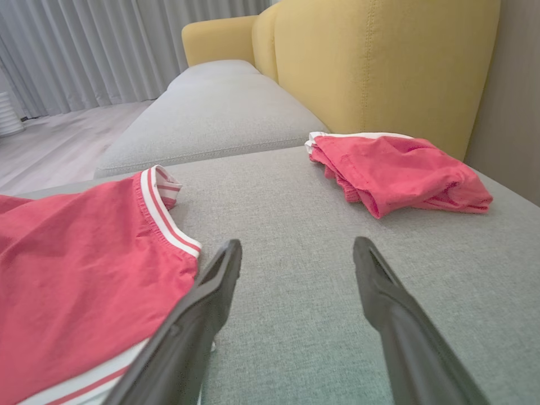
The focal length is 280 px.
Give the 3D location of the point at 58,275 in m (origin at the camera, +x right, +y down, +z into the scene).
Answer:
(-0.155, 0.054, 0.209)

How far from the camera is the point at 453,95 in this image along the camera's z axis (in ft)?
1.876

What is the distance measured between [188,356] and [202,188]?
0.938ft

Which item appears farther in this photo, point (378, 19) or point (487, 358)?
point (378, 19)

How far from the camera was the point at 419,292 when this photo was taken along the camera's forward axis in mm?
182

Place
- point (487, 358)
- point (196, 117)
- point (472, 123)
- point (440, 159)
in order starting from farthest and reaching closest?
1. point (196, 117)
2. point (472, 123)
3. point (440, 159)
4. point (487, 358)

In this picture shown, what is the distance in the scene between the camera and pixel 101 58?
3.275m

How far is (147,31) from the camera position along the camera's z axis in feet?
10.580

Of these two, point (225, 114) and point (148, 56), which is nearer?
point (225, 114)

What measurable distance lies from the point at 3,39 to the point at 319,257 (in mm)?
4349

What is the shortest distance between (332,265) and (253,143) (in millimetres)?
452

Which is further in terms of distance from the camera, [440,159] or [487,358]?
[440,159]

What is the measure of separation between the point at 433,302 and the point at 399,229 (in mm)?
77

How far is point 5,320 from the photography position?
7.55 inches

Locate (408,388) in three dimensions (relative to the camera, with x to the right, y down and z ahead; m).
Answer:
(0.032, 0.043, 0.057)

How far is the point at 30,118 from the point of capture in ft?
11.239

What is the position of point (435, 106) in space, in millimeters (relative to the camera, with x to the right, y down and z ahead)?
(357, -208, 581)

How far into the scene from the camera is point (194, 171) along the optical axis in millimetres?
404

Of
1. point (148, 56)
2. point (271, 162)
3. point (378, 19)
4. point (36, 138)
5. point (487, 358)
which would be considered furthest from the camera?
point (148, 56)

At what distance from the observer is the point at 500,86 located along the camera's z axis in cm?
54.0

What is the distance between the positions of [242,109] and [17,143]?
2595 millimetres

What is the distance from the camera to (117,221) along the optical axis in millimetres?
252

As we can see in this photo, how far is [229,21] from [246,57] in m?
0.320
